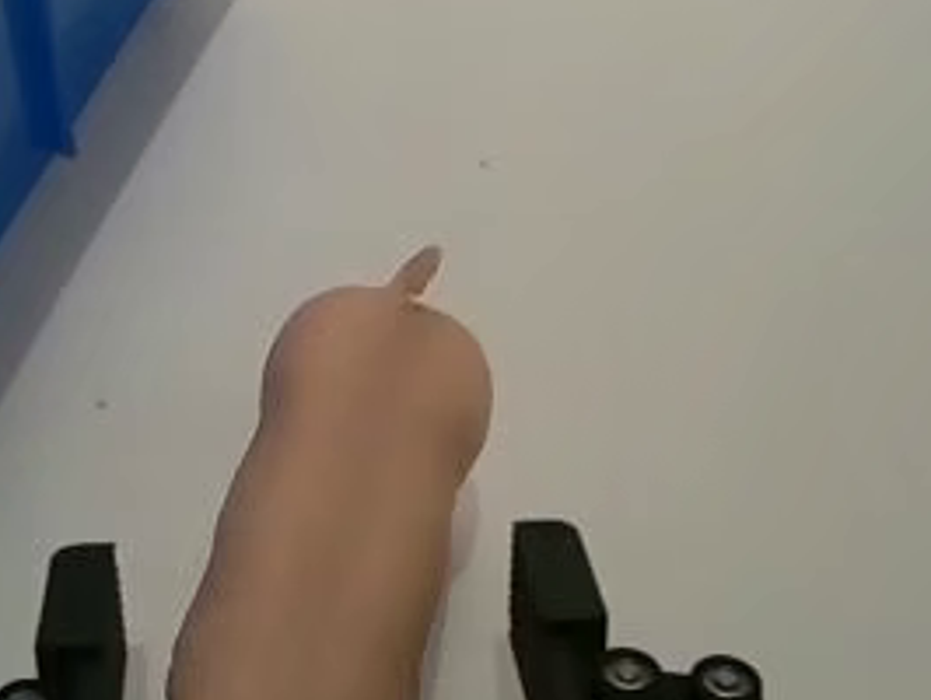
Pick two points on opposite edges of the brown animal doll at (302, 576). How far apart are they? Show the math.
Real size ≈ 2.8 cm
Edge pixels: (214, 539), (427, 629)
Apparent size = √((427 - 214)² + (629 - 539)²) = 231 px
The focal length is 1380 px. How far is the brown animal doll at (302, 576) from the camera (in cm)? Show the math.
Distance = focal length · real size / apparent size = 1380 · 2.8 / 231 = 16.7 cm
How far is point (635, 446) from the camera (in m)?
0.231
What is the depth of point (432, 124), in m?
0.273
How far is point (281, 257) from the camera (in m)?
0.252
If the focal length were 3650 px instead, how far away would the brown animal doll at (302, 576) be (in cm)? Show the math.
Distance = focal length · real size / apparent size = 3650 · 2.8 / 231 = 44.2 cm
